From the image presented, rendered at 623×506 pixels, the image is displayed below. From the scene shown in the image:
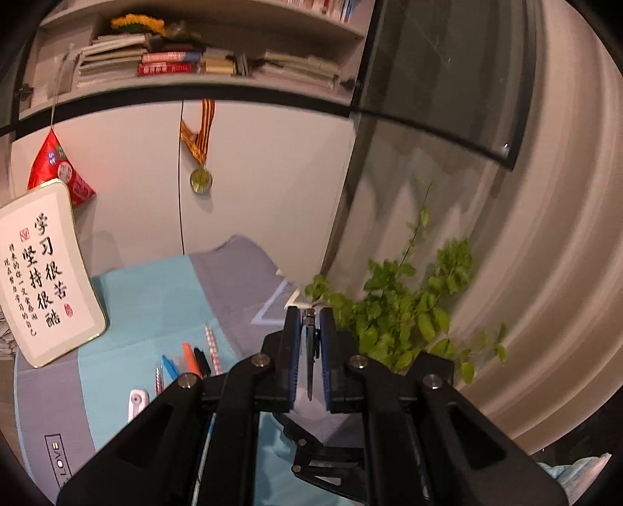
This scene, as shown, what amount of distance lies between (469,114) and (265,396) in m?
0.665

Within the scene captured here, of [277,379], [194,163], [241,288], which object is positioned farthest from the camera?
[194,163]

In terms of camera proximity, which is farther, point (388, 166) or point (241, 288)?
point (388, 166)

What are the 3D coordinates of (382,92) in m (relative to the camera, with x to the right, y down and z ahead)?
(0.229, -0.531, 0.627)

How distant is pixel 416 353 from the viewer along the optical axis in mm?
589

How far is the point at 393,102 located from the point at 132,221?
0.818 m

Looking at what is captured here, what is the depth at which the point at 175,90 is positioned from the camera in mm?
383

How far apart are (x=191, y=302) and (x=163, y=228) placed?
1.019 ft

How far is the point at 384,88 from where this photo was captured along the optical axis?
620 mm

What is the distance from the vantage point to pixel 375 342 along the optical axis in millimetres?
545

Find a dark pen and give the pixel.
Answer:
[310,350]

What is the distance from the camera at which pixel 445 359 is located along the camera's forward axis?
13.8cm

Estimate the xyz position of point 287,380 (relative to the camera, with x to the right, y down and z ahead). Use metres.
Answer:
(-0.008, 0.041, 0.069)

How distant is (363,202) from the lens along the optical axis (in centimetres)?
86.2

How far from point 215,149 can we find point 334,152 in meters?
0.367

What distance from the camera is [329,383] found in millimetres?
68

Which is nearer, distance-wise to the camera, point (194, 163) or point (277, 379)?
point (277, 379)

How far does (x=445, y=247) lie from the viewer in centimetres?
60.5
